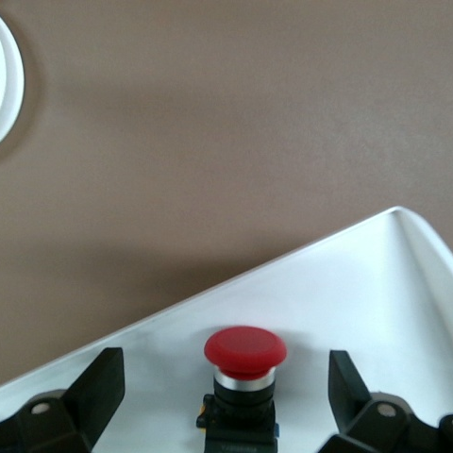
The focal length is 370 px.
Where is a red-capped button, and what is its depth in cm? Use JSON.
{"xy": [244, 351], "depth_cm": 17.0}
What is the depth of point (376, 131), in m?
0.324
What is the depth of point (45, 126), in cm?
34.1
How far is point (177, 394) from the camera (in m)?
0.192
